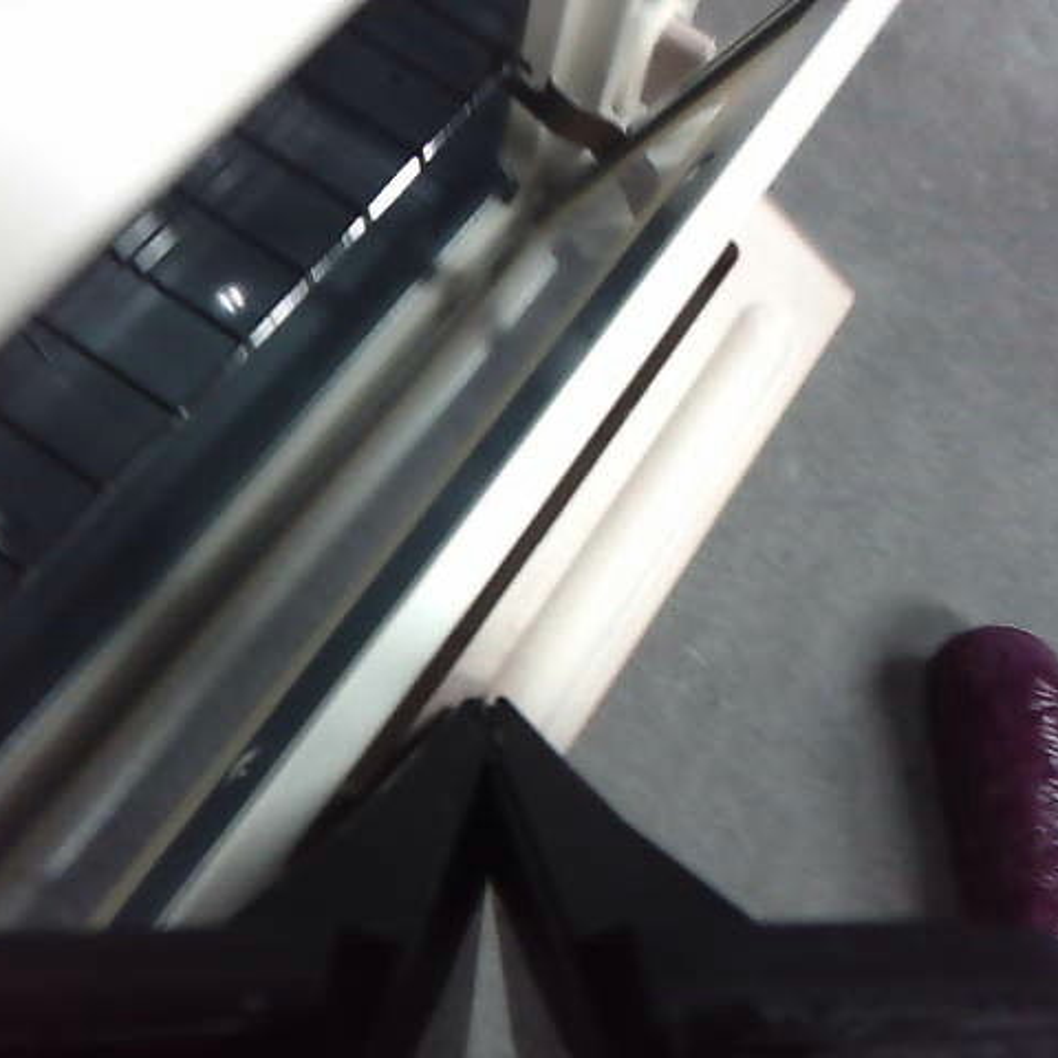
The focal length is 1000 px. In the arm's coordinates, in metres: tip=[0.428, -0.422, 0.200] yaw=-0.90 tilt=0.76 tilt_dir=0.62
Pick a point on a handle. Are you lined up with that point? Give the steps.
Handle: at (688, 463)
Where the gripper would land if lowered vertically: (461, 875)
Error right in the picture: about 0.033 m
Error up in the picture: about 0.051 m
Picture right, in the arm's axes = (cos(yaw), sin(yaw)) = (cos(-0.90), sin(-0.90)) = (0.622, -0.783)
Picture up, in the arm's axes = (-sin(yaw), cos(yaw)) = (0.783, 0.622)
Move = error right * picture right + error up * picture up = 0.033 * (0.622, -0.783) + 0.051 * (0.783, 0.622) = (0.060, 0.006) m
Target = tip + move = (0.428, -0.422) + (0.060, 0.006) = (0.488, -0.416) m
Distance to move = sqrt(0.060^2 + 0.006^2) = 0.060 m
Lined up (within 0.02 m)? 0.060 >= 0.02, so no
